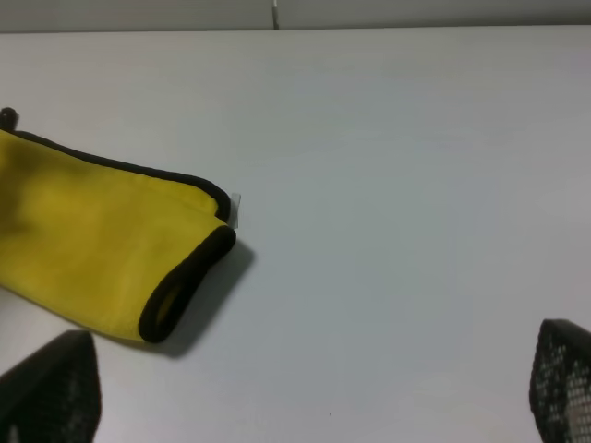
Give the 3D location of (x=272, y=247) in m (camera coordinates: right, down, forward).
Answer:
(-0.021, 0.022, 0.475)

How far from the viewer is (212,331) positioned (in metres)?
0.425

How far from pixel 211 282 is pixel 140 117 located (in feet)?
0.750

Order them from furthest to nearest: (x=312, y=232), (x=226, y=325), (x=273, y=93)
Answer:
(x=273, y=93) > (x=312, y=232) > (x=226, y=325)

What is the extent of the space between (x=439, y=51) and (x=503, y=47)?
7.4cm

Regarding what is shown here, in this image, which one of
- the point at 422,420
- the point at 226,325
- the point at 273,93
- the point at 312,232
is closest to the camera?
the point at 422,420

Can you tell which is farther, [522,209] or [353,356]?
[522,209]

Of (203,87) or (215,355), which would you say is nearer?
(215,355)

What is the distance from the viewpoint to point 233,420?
1.251ft

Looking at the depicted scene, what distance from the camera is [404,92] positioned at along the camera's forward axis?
603 mm

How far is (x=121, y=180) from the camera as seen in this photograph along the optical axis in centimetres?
50.1

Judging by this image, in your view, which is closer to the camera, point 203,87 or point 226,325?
point 226,325

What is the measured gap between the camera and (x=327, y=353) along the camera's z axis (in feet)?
1.346

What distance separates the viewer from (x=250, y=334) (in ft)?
1.385

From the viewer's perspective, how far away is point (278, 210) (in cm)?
50.1

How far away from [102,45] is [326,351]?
47.6 cm

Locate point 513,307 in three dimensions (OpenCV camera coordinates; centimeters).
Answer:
(16.4, 6.5, 43.1)

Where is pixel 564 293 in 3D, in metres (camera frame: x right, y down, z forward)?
(0.206, 0.055, 0.438)

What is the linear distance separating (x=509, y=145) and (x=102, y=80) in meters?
0.437

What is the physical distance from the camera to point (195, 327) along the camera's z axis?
1.405 feet

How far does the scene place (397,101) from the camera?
0.596 metres

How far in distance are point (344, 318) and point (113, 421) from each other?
0.582ft

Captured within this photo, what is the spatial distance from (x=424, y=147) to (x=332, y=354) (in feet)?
0.788
